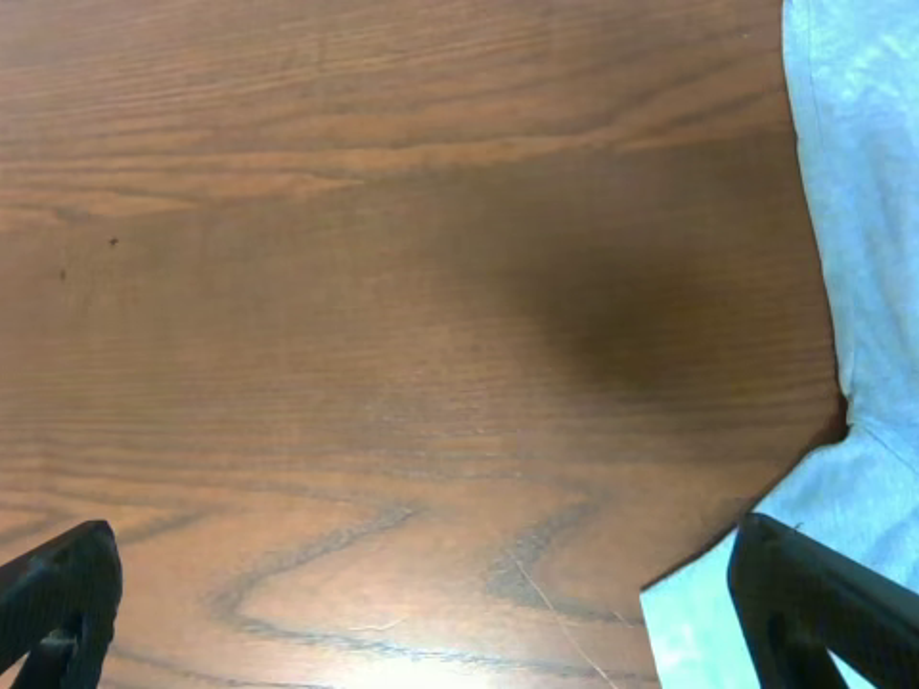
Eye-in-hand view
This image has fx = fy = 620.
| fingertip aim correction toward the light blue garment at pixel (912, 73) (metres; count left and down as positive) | (-0.24, -0.07) |
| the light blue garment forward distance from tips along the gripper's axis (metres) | 0.26 |
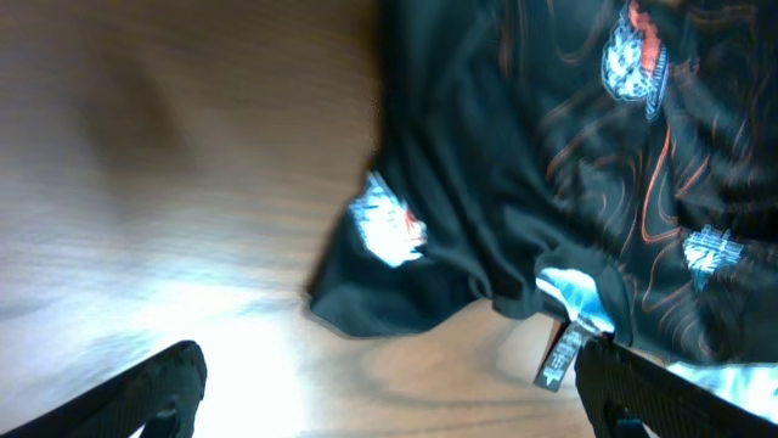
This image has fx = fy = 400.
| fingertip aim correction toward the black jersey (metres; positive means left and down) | (-0.12, -0.02) |
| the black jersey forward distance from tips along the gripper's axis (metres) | 0.17 |
